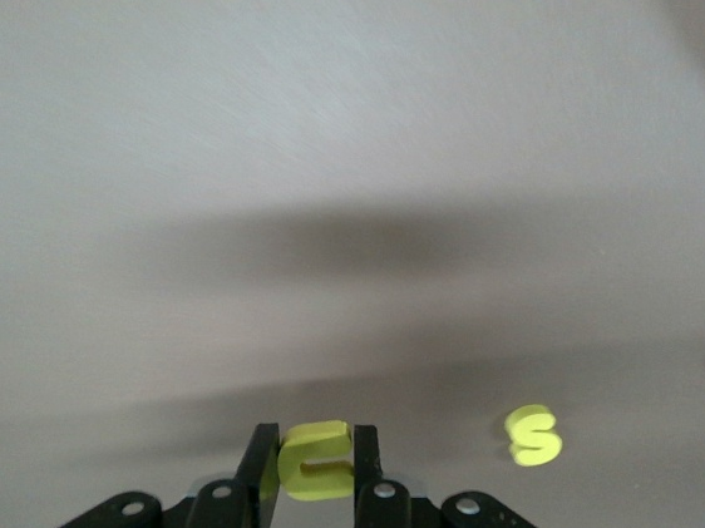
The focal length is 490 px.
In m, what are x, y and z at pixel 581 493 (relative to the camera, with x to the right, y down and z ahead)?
(0.104, 0.104, 0.220)

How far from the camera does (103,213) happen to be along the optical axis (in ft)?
0.62

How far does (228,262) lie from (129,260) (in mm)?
40

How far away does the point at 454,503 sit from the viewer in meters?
0.11

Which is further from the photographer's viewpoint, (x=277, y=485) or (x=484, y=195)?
(x=484, y=195)

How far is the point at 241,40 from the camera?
6.96 inches

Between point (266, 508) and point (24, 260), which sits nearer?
point (266, 508)

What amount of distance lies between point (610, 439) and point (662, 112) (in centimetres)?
13.9

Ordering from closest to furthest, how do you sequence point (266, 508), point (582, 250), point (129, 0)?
1. point (266, 508)
2. point (129, 0)
3. point (582, 250)

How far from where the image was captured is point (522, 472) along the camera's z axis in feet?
0.71

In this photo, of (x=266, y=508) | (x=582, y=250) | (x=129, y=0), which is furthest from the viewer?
(x=582, y=250)

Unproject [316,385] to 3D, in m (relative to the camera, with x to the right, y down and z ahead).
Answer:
(-0.015, 0.051, 0.205)

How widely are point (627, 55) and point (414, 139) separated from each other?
8.5cm

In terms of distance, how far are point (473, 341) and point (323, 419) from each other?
0.07 m

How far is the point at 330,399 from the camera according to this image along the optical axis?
0.676 feet

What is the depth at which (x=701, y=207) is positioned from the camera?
19.5cm

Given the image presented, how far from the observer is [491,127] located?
0.610 feet

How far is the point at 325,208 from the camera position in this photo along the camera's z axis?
19.0 centimetres

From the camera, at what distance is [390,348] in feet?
0.66

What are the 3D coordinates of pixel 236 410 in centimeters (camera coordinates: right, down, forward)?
(-5.0, 6.3, 20.6)

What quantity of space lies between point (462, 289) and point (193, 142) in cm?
12.0

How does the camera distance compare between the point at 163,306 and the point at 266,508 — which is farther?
the point at 163,306

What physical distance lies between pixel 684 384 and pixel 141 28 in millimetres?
263
